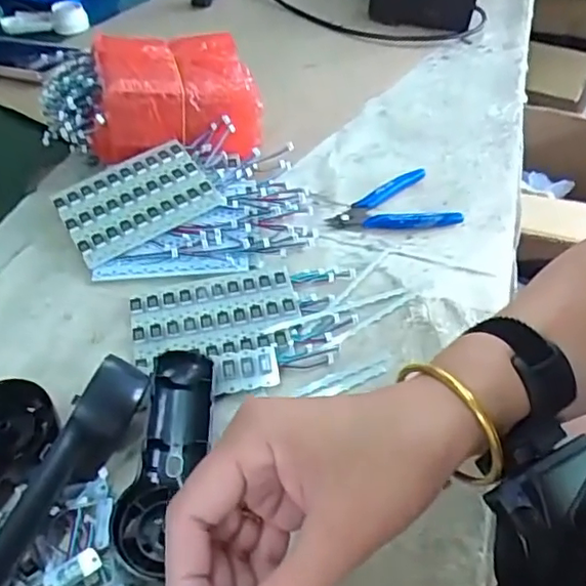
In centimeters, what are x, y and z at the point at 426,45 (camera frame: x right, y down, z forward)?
(18.0, -33.3, 83.5)

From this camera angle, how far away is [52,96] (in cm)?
58.0

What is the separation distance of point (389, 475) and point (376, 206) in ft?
1.226

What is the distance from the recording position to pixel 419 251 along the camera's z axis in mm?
546

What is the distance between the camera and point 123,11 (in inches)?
38.37

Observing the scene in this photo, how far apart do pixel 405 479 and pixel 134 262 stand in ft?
1.109

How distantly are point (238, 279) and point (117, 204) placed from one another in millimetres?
136

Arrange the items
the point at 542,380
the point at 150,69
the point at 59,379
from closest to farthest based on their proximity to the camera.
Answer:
the point at 542,380 < the point at 59,379 < the point at 150,69

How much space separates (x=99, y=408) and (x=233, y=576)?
0.502 feet

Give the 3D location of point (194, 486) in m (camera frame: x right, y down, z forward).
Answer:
(-0.038, 0.075, 0.241)

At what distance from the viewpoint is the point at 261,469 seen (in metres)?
0.243

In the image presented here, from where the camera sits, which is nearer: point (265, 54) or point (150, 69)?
point (150, 69)

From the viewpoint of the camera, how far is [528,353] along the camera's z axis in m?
0.301

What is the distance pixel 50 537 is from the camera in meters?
0.360

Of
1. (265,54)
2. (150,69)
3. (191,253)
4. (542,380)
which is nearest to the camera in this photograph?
(542,380)

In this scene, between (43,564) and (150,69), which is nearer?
(43,564)

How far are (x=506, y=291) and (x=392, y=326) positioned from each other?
10.6 centimetres

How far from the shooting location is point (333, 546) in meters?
0.234

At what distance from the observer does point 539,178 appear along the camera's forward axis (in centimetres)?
152.1

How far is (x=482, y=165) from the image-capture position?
0.645 meters

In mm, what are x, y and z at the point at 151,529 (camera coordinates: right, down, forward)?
(-80, 133, 349)

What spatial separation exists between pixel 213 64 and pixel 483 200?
28.9 centimetres

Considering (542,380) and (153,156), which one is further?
(153,156)
